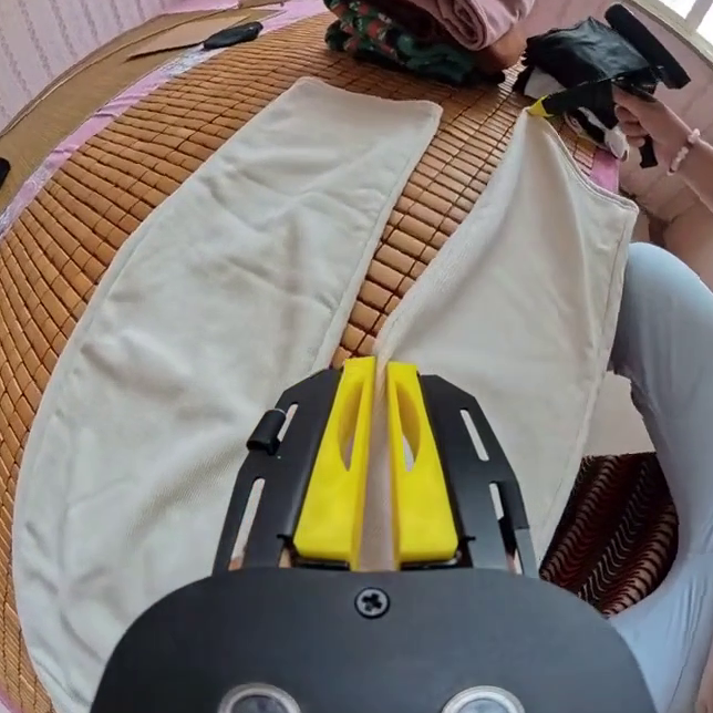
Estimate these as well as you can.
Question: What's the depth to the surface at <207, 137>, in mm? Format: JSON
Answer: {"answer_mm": 428}

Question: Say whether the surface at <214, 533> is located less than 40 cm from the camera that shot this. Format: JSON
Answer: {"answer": true}

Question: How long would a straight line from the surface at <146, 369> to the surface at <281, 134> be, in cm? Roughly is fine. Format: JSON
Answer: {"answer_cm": 39}

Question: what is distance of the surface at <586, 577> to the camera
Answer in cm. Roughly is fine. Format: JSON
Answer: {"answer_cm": 36}

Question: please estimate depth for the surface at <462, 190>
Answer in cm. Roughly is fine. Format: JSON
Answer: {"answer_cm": 40}

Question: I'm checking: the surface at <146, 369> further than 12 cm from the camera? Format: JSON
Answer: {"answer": true}

